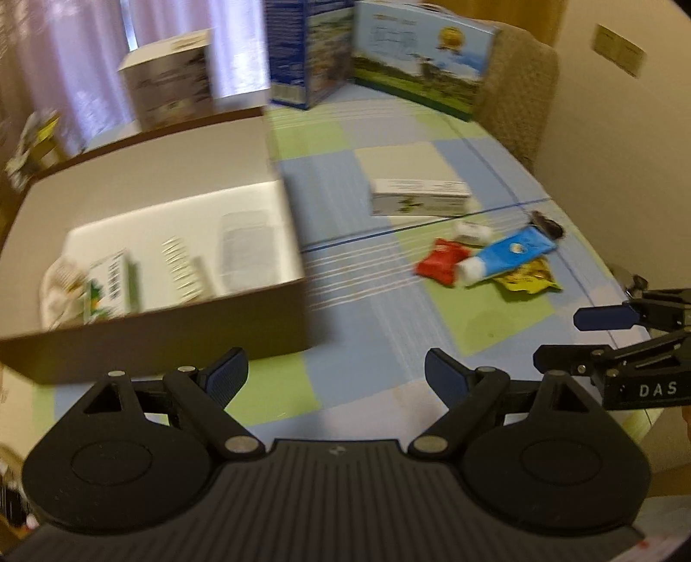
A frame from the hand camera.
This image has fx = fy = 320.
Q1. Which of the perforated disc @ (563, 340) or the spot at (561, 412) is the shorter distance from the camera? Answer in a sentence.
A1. I'd need a view that shows the perforated disc, and this one doesn't.

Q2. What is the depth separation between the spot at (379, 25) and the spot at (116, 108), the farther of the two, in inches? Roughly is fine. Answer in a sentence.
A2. Depth-wise, the spot at (116, 108) exceeds the spot at (379, 25) by 24 inches.

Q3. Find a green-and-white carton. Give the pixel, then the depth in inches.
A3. (110, 287), 11 inches

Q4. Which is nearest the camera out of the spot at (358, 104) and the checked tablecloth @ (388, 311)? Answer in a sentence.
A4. Between the spot at (358, 104) and the checked tablecloth @ (388, 311), the lens is nearest to the checked tablecloth @ (388, 311).

